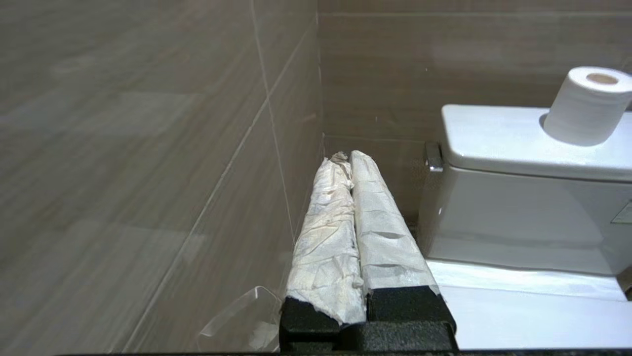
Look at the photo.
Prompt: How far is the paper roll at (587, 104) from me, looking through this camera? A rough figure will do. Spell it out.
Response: fifty centimetres

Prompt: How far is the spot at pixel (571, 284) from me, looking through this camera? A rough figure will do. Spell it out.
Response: sixty-seven centimetres

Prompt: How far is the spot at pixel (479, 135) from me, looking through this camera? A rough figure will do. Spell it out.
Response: fifty-eight centimetres

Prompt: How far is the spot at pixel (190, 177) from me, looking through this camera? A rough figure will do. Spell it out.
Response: twenty-six centimetres

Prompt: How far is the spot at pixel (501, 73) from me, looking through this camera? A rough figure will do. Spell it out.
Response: sixty-nine centimetres

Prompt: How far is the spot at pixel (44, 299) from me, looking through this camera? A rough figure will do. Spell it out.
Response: fifteen centimetres

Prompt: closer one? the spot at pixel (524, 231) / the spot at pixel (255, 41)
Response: the spot at pixel (255, 41)

